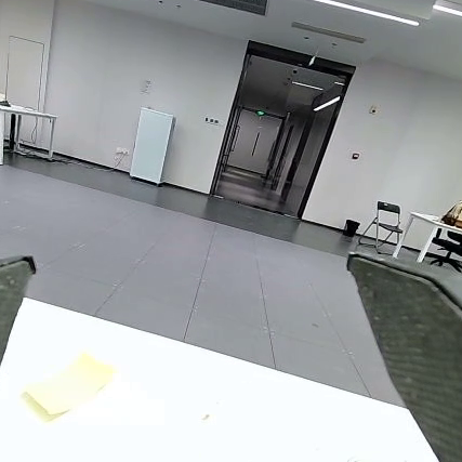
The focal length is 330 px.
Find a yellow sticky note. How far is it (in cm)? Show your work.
Location: (76, 384)
Edges: (39, 404), (106, 364)
Size in the image = √((106 - 39)² + (404 - 364)²) = 78 px
Actual size ≈ 8.5 cm
Distance from the camera = focal length × actual size / size in the image = 330 × 8.5 / 78 = 36.0 cm
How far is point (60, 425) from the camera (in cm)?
32.1
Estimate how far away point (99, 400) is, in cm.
36.0
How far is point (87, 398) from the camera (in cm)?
35.9
